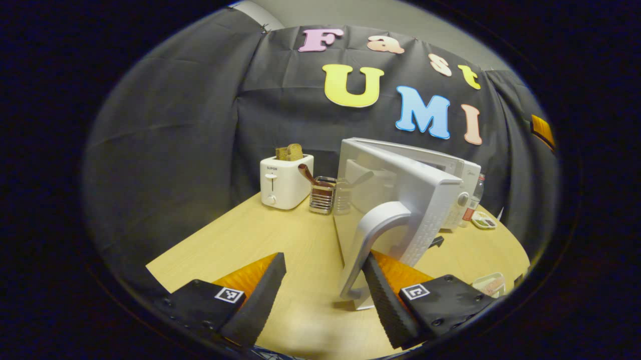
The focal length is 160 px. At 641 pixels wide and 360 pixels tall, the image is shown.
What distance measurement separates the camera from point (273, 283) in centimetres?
10.0

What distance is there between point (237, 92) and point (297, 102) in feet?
1.340

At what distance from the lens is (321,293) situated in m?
0.238

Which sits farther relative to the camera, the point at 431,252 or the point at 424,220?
the point at 431,252

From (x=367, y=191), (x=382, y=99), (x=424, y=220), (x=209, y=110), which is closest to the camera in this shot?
(x=424, y=220)

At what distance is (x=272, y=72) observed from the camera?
0.720 meters

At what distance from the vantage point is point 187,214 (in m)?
0.570

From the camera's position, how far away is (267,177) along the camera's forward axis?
501 mm

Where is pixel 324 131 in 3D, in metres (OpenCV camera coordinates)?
(0.014, -0.327, 0.831)

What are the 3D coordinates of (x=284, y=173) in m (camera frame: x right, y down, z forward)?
(-0.117, -0.038, 0.494)

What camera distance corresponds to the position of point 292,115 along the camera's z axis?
0.810 metres

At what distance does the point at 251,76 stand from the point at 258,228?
1003 millimetres

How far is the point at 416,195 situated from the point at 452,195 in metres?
0.031

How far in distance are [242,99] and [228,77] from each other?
0.210 metres

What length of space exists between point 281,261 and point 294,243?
0.898 feet

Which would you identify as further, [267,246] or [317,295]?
[267,246]

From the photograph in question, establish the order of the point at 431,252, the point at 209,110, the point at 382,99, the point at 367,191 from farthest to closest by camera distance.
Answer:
1. the point at 382,99
2. the point at 209,110
3. the point at 431,252
4. the point at 367,191

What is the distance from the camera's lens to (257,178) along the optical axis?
3.121ft

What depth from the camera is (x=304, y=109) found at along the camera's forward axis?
795 millimetres

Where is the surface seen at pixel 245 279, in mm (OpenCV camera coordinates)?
(-54, 77, 85)

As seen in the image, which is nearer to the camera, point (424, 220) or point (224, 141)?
point (424, 220)

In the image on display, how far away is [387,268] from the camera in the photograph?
9.8 cm

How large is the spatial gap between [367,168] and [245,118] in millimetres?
904
